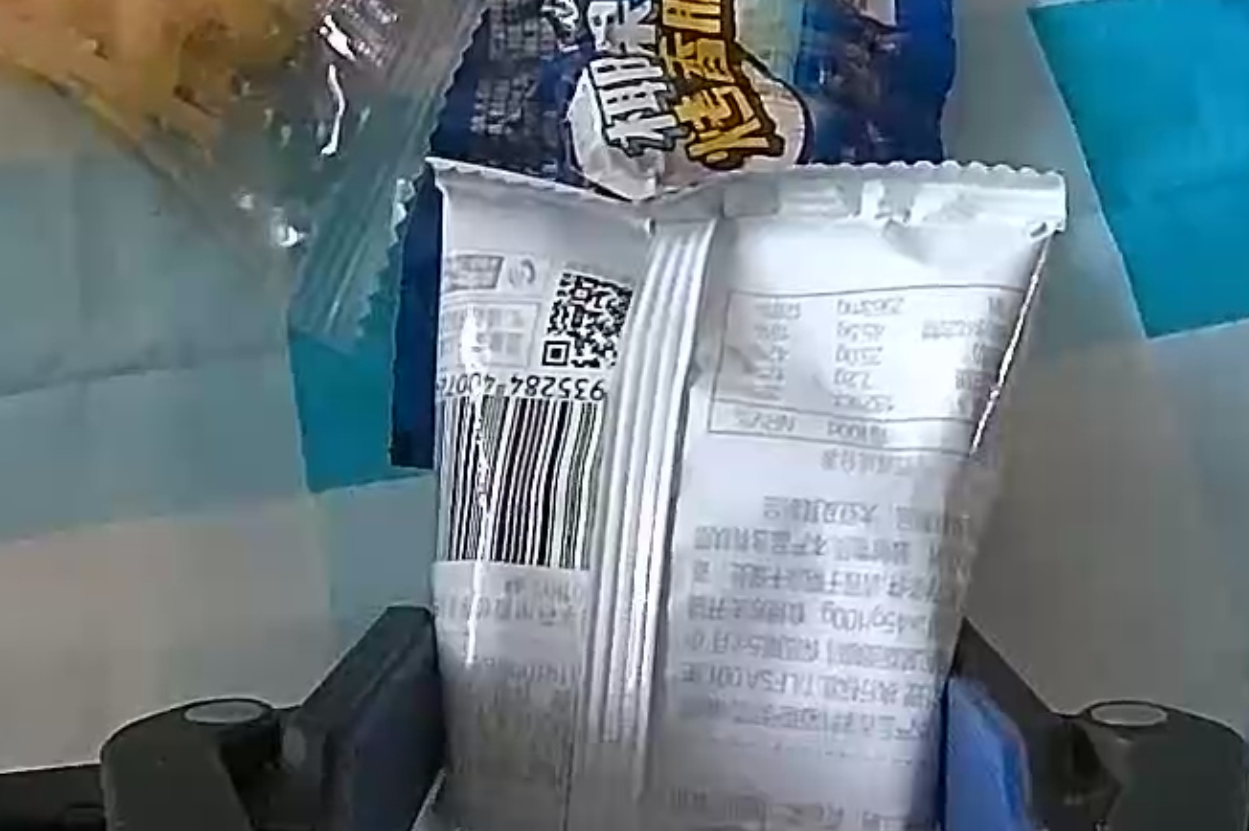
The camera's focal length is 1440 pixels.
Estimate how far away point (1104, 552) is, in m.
0.17
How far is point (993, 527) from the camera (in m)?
0.17
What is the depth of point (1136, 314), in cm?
18.4
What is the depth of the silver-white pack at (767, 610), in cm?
13.9
